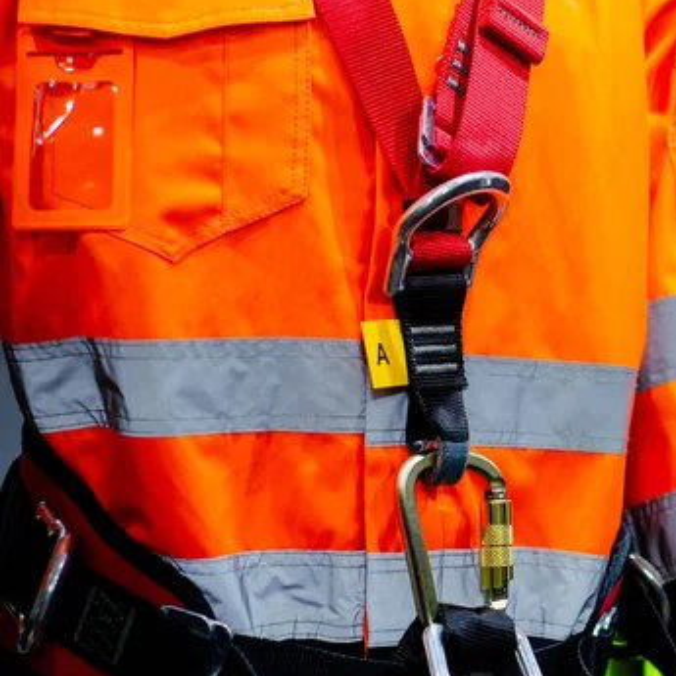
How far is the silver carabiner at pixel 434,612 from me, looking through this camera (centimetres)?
137.6

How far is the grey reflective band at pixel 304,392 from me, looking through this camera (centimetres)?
138.7

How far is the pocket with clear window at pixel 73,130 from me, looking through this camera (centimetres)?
135.7

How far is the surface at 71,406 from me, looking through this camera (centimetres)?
138.0

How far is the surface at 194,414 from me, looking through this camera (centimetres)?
136.9

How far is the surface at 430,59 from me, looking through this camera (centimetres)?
140.2

